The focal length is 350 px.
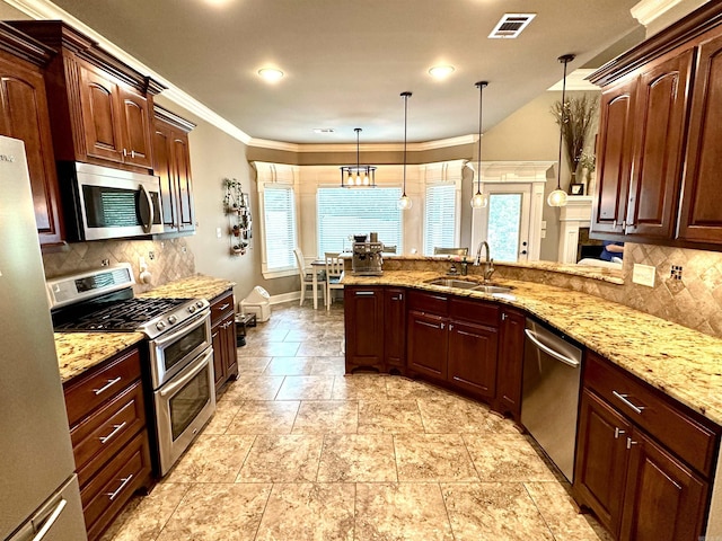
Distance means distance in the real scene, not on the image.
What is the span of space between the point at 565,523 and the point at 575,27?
119 inches

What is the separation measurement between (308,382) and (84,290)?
6.40 feet

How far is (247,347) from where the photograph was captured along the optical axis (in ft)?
14.2

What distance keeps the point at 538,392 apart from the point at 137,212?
2.92 metres

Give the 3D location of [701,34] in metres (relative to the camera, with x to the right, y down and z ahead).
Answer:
(1.50, -1.04, 1.55)

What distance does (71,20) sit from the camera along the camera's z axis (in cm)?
223

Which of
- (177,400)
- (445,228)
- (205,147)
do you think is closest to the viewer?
(177,400)

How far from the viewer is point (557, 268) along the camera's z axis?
120 inches

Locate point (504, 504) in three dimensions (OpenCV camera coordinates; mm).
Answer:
(785, 1278, 1922)

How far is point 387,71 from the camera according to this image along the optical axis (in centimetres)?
306

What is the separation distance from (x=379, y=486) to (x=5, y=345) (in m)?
1.86

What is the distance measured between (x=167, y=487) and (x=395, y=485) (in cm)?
134

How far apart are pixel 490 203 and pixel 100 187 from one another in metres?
5.33

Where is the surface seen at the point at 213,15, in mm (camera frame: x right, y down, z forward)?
(-895, -1554, 2141)

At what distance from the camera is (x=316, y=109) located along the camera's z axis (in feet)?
13.7

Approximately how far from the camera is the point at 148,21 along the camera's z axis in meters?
2.22

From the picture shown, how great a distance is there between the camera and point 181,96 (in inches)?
142

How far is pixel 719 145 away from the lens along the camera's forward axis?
4.92 feet

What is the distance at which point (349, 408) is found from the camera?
2916 mm

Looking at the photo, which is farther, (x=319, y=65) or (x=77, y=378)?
(x=319, y=65)

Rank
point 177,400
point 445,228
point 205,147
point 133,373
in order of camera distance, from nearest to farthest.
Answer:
point 133,373 → point 177,400 → point 205,147 → point 445,228

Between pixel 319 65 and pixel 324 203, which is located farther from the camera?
pixel 324 203

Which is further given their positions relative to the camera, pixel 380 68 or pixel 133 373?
pixel 380 68
